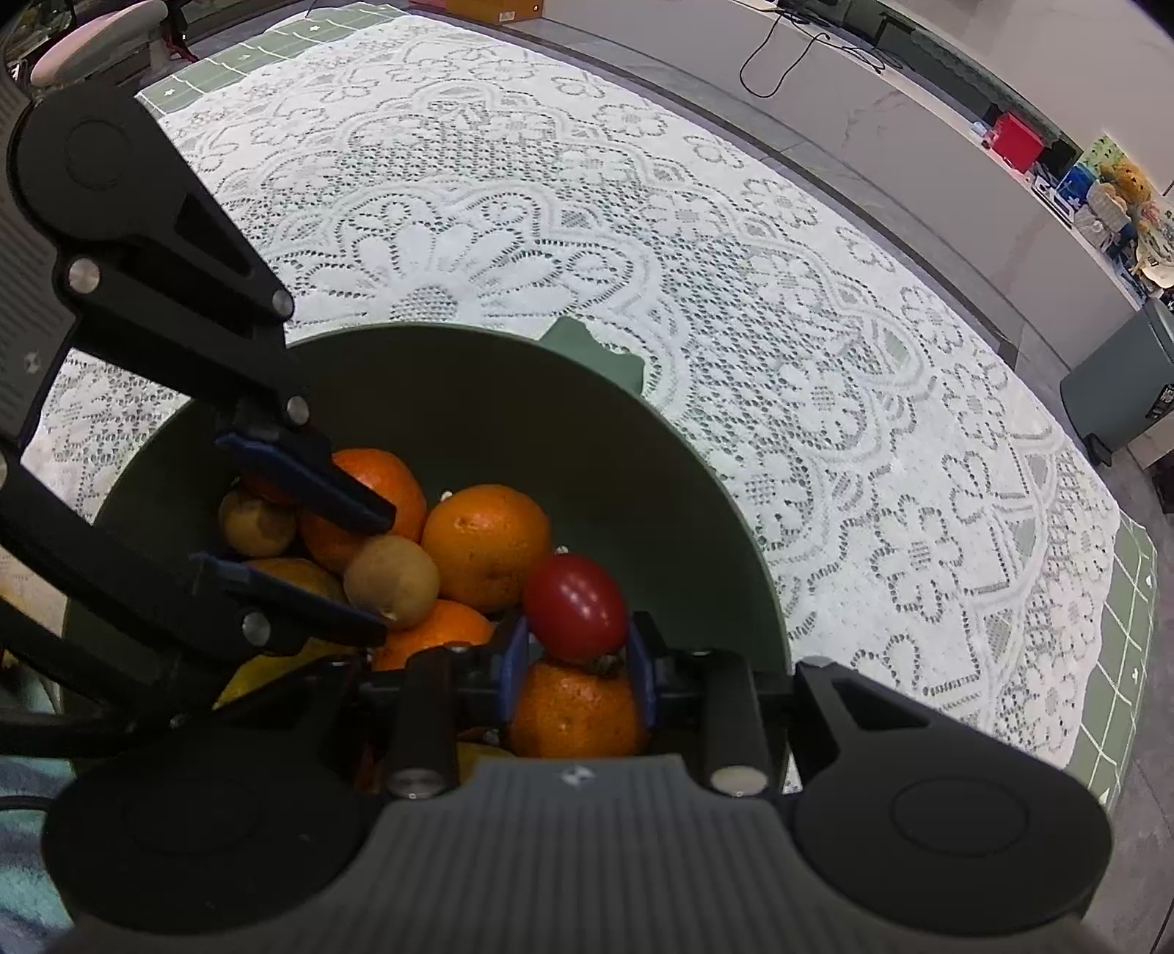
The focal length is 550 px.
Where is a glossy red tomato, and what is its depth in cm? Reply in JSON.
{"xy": [572, 604], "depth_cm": 14.0}
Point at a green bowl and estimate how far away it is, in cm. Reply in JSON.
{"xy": [470, 405], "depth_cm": 16.8}
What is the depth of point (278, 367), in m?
0.110
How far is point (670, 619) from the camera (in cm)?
16.4
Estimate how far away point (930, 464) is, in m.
0.264
